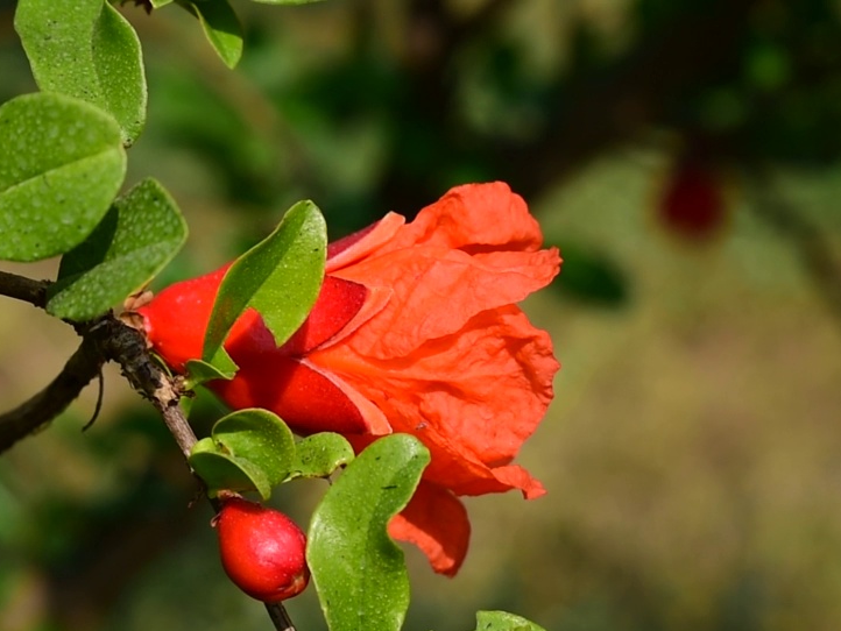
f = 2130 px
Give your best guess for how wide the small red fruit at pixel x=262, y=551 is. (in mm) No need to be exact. 11
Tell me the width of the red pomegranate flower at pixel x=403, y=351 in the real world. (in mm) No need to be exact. 44
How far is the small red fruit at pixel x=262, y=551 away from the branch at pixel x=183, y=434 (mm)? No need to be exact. 18
